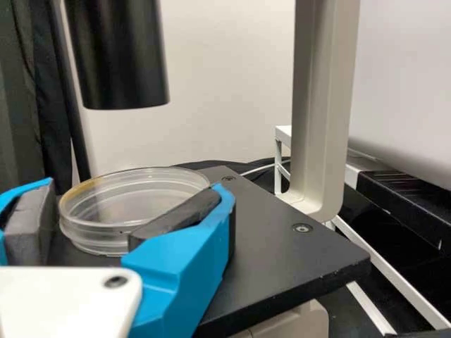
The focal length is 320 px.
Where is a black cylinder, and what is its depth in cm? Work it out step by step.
Position in the image: (116, 38)
Opposite edges: (74, 56), (163, 48)
Apparent size = √((163 − 74)² + (56 − 48)²) = 89 px
True size ≈ 4.1 cm
Distance from the camera = focal length × true size ÷ apparent size = 320 × 4.1 ÷ 89 = 14.7 cm
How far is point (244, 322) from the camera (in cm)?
13.4
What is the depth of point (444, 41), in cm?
24.0
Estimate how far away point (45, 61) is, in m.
0.781
